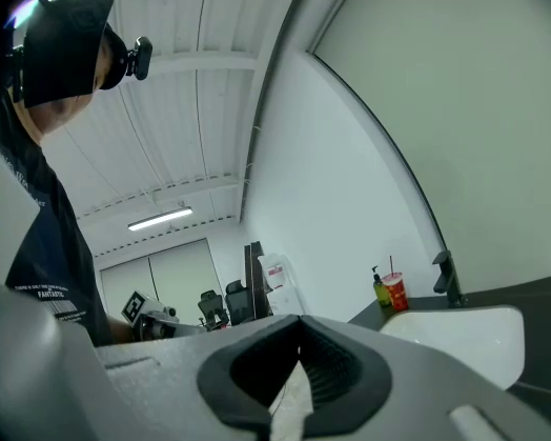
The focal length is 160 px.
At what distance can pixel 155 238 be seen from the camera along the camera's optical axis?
153.20 inches

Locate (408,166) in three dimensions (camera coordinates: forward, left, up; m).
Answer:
(0.588, -0.625, 0.278)

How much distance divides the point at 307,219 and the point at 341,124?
74.4 centimetres

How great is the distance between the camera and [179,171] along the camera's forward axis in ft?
7.401

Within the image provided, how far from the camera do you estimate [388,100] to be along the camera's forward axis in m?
0.587

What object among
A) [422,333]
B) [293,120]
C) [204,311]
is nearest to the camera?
[422,333]

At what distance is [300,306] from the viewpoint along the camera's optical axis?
1.737 metres

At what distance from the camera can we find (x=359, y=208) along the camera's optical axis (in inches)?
30.24

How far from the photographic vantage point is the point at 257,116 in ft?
5.829

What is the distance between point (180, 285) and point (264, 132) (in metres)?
4.106

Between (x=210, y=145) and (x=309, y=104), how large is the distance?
1.602 m

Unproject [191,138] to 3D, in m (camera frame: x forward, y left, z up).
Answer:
(1.843, 1.075, 1.047)

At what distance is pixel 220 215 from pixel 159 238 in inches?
72.83

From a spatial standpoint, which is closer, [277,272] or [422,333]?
[422,333]

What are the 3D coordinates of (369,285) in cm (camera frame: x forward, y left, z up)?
(77.3, -54.8, -37.9)

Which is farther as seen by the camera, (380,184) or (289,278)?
(289,278)

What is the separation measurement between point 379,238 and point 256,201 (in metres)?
2.164

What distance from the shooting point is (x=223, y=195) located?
11.087 feet

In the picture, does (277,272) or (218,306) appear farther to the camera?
(218,306)

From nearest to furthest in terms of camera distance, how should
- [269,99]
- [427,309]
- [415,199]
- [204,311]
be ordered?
[427,309] < [415,199] < [269,99] < [204,311]

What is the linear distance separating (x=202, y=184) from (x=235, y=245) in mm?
2120

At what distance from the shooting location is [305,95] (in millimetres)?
962

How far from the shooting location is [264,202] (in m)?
2.242
